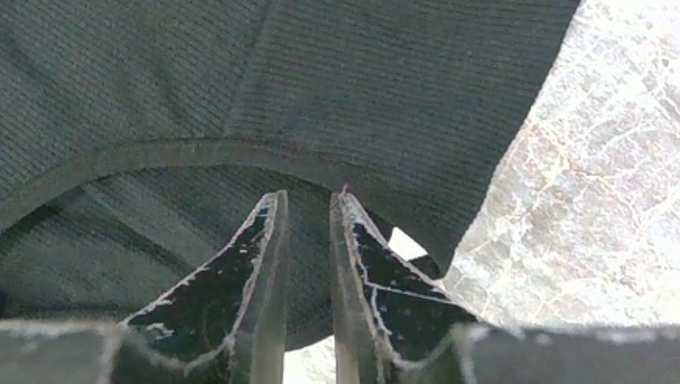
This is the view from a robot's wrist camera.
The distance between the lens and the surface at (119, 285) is 200 mm.
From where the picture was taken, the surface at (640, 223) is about 205 mm away.
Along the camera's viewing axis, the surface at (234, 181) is 196 mm out.
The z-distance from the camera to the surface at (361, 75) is 192 mm.
